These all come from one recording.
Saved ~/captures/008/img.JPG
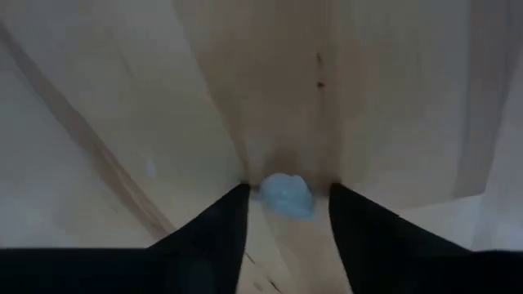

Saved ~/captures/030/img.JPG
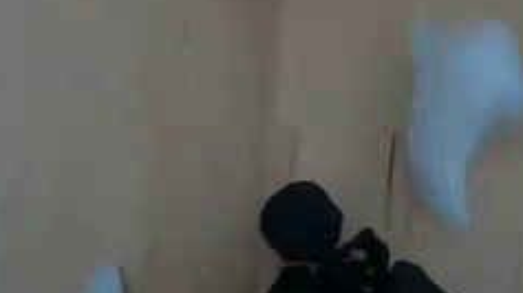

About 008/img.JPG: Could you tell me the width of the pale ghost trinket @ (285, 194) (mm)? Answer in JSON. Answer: {"estimate_mm": 21}
